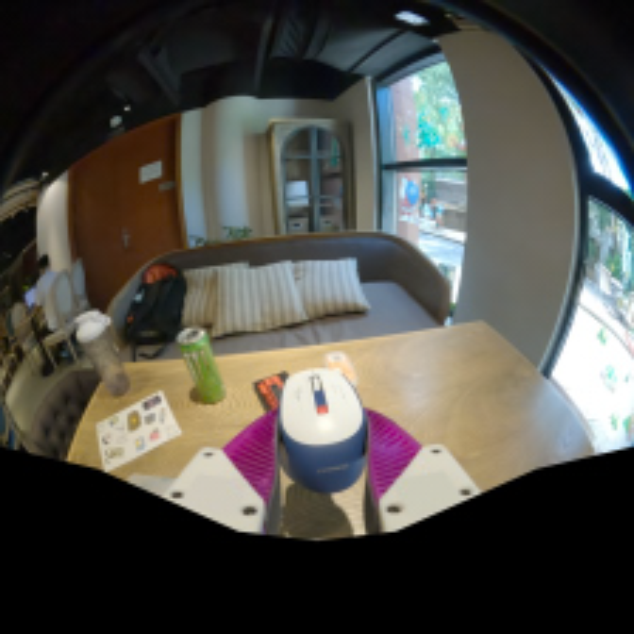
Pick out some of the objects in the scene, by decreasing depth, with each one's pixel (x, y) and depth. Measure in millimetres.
1. arched glass cabinet: [309, 157]; 2161 mm
2. gray sofa: [403, 287]; 1377 mm
3. striped pillow: [202, 284]; 1330 mm
4. striped pillow: [332, 284]; 1264 mm
5. striped pillow: [264, 298]; 1212 mm
6. black backpack: [154, 315]; 1106 mm
7. black and red packet: [270, 389]; 471 mm
8. green drink can: [196, 346]; 392 mm
9. white sticker sheet: [148, 423]; 387 mm

